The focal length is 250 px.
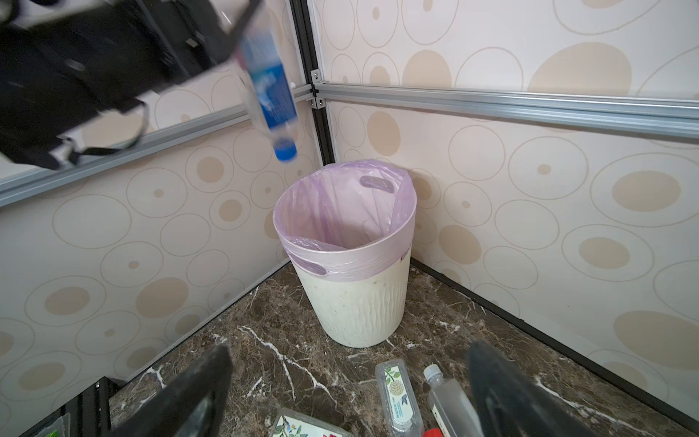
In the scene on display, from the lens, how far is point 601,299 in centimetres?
42.8

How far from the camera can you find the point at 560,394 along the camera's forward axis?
0.43 m

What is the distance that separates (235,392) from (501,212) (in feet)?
2.11

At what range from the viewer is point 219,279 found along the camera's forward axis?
2.245 feet

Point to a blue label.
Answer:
[270,95]

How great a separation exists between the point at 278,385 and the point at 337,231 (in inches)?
13.25

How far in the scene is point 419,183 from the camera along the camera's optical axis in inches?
23.63

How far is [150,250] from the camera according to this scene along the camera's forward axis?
547mm

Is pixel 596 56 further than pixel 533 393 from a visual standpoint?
Yes

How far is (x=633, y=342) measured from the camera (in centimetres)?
42.1

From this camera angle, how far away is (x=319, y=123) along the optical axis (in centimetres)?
72.2

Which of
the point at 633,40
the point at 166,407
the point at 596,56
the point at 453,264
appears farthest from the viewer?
the point at 453,264

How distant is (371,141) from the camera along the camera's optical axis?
0.65 metres

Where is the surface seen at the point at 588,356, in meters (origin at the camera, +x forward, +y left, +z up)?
(0.480, -0.473, -0.259)

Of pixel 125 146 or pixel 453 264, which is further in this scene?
pixel 453 264

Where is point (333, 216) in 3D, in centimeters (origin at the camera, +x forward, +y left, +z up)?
(60.9, 4.0, -0.2)

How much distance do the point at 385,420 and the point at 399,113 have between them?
54.9 cm

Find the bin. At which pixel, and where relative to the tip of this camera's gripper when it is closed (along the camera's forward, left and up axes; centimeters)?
[351,302], offset (32.9, -0.6, -9.0)

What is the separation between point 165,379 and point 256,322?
0.683 feet
